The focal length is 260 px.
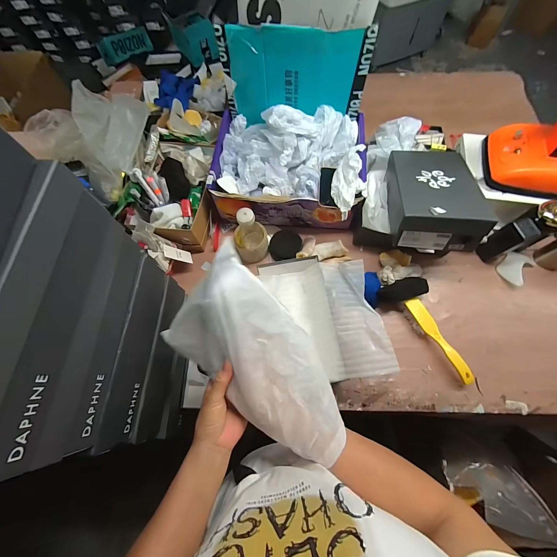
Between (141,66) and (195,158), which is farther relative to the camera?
(141,66)

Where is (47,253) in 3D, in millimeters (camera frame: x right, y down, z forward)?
(-234, -26, 261)

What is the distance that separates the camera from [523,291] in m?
0.67

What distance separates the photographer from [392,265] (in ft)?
2.23

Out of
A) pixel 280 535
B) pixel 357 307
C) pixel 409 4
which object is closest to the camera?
pixel 280 535

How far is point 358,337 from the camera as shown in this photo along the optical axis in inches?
21.86

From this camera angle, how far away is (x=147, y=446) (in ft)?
4.10

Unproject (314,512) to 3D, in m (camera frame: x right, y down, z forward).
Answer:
(0.036, 0.230, 0.254)

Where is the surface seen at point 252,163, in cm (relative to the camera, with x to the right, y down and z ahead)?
(-6.9, -30.0, 67.4)

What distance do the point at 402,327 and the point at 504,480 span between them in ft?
2.12

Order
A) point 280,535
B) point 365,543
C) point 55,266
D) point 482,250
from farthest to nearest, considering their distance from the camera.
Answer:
point 482,250, point 55,266, point 280,535, point 365,543

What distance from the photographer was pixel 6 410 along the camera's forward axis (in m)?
0.22

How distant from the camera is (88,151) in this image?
25.33 inches

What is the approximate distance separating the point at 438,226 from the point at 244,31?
23.97 inches

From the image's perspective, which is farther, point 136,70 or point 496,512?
point 136,70

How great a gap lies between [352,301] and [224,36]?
0.68 meters

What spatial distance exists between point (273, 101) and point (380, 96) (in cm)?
59.2

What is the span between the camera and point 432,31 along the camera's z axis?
1.87 metres

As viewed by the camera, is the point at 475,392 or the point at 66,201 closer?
the point at 66,201

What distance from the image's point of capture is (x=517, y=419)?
0.84m

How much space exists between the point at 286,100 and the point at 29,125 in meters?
0.78

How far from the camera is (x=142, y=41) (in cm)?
201.4

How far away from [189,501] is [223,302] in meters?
0.24
